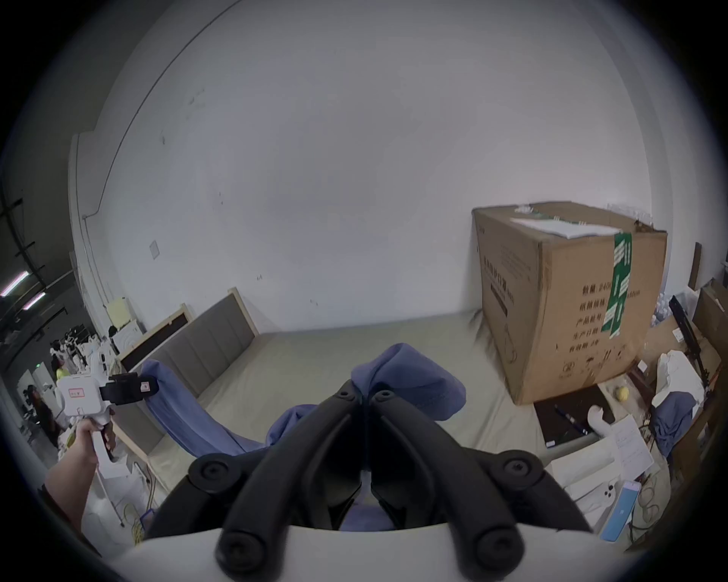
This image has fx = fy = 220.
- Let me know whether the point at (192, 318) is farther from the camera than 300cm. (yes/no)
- no
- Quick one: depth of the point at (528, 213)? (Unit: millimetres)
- ~583mm
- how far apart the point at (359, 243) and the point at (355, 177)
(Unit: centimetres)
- ~31.5cm
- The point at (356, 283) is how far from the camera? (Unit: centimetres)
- ~113.0cm
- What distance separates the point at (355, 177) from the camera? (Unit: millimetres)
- ~897mm
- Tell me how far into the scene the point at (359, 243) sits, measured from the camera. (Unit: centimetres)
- ~103.3cm
